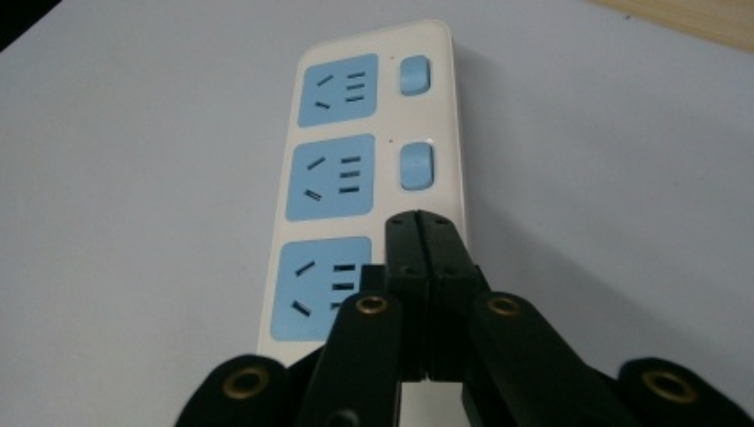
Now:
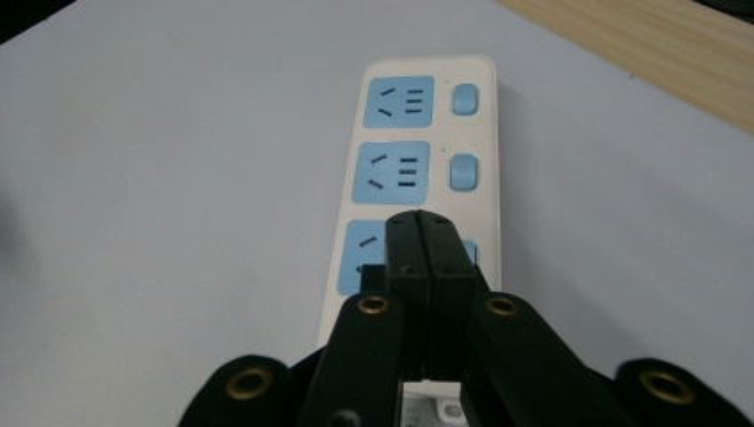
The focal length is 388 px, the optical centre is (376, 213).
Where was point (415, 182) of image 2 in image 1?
[359, 186]
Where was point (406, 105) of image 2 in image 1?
[346, 94]
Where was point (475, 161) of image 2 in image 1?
[430, 149]
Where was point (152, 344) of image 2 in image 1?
[93, 409]
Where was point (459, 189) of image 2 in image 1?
[412, 187]
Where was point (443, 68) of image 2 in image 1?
[387, 42]
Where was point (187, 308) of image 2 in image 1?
[130, 362]
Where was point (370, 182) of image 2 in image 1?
[307, 193]
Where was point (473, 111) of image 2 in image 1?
[426, 88]
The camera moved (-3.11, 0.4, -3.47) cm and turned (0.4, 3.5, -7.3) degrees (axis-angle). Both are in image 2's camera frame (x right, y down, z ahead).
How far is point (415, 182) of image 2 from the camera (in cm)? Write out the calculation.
Match in image 1: (359, 186)
Lens distortion: small
Corrected for the turn = (359, 186) rotated by (-0.4, -3.5, 7.3) degrees = (339, 185)
Disparity in x = 339 - 415 = -76 px
Pixels from centre = 339 - 376 = -37 px
Depth = (focal length · move right - pixels from centre · move ahead) / disparity = (388 · (-3.11) - (-37) · (-3.47)) / (-76) = (-1206.68 - 128.39) / (-76) = -1335.07 / (-76) = 17.6 cm
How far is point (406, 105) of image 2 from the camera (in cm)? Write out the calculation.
Match in image 1: (346, 94)
Lens distortion: small
Corrected for the turn = (346, 94) rotated by (-0.4, -3.5, 7.3) degrees = (337, 92)
Disparity in x = 337 - 406 = -69 px
Pixels from centre = 337 - 376 = -39 px
Depth = (focal length · move right - pixels from centre · move ahead) / disparity = (388 · (-3.11) - (-39) · (-3.47)) / (-69) = (-1206.68 - 135.33) / (-69) = -1342.01 / (-69) = 19.4 cm
